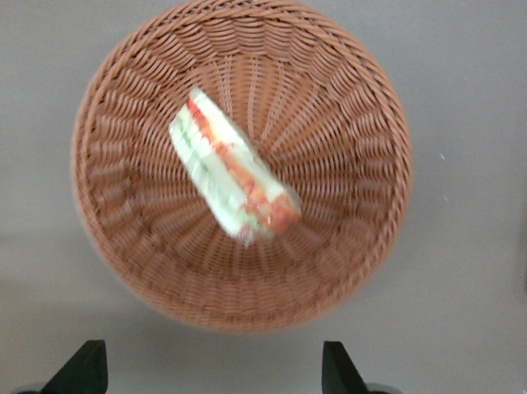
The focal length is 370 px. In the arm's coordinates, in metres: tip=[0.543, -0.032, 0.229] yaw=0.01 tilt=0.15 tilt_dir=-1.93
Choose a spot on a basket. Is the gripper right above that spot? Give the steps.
Basket: at (295, 81)
Going straight down, the gripper lands at: (243, 212)
Offset right in the picture ≈ 0.048 m
Offset up in the picture ≈ 0.127 m
Picture right, in the arm's axes = (cos(yaw), sin(yaw)) = (cos(0.01), sin(0.01)) = (1.000, 0.010)
Picture up, in the arm's axes = (-sin(yaw), cos(yaw)) = (-0.010, 1.000)
Move = offset right * picture right + offset up * picture up = 0.048 * (1.000, 0.010) + 0.127 * (-0.010, 1.000) = (0.047, 0.127) m
New position = tip + move = (0.543, -0.032) + (0.047, 0.127) = (0.590, 0.095) m
Distance to move = sqrt(0.047^2 + 0.127^2) = 0.135 m
Lined up (within 0.02 m)? 0.135 >= 0.02, so no
